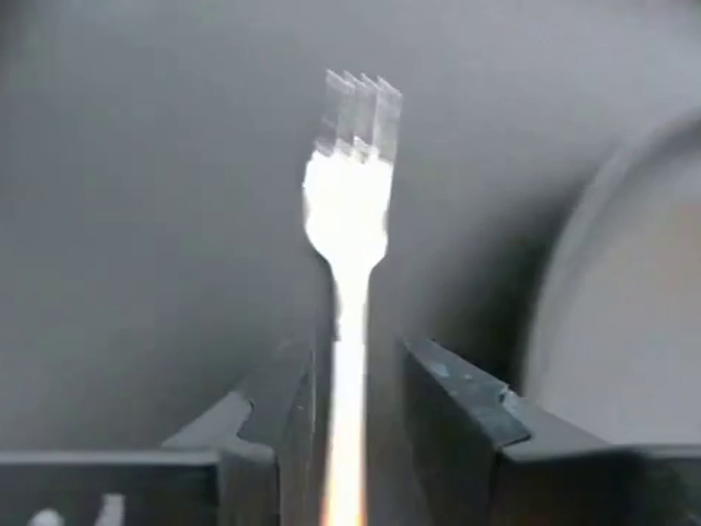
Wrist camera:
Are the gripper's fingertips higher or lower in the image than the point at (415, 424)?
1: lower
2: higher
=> 2: higher
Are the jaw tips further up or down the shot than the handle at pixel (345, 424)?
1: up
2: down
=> 1: up
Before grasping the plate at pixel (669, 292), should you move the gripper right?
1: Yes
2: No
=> 1: Yes
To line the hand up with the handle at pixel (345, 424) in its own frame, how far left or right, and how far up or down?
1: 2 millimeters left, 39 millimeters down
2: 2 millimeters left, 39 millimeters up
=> 1: 2 millimeters left, 39 millimeters down
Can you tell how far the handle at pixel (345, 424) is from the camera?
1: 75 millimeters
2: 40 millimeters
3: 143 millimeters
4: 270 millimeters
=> 3: 143 millimeters
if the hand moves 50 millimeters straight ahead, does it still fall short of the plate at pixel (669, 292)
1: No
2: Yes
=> 2: Yes
